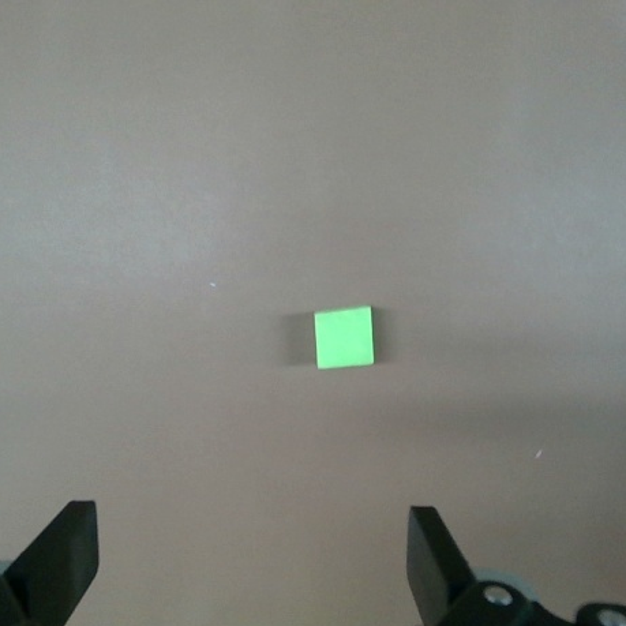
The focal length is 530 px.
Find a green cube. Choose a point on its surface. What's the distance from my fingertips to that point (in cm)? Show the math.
Where the fingertips would meet: pixel (253, 533), depth ~ 16.4 cm
Green cube: pixel (344, 330), depth ~ 55.8 cm
Ahead = object depth - fingertip depth = 55.8 - 16.4 = 39.4 cm
Right of the fingertips ~ 7.1 cm
Down from the fingertips ~ -6.5 cm
Total distance = sqrt(ahead**2 + right**2 + down**2) = sqrt(39.4**2 + 7.1**2 + (-6.5)**2) = 40.6 cm
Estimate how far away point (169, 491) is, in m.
0.649
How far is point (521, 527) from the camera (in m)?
0.639
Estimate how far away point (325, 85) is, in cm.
59.1
